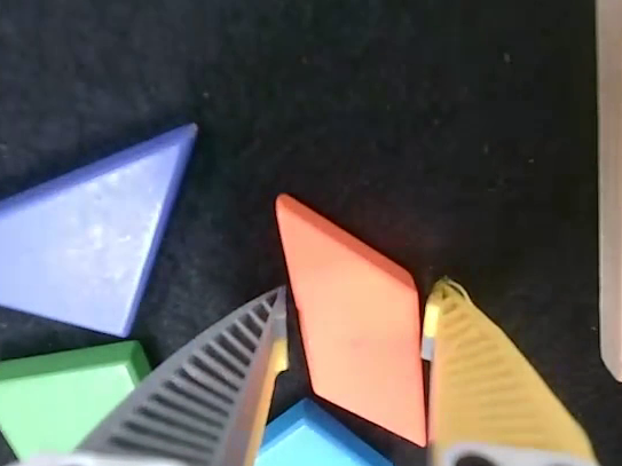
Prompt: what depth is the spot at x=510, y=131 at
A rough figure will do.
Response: 10 cm

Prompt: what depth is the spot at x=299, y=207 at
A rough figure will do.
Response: 10 cm

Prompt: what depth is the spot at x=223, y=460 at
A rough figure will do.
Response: 8 cm

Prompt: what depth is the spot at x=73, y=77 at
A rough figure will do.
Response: 9 cm

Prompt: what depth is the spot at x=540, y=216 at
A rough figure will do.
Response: 11 cm

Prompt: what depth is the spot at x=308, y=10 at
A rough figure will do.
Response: 8 cm

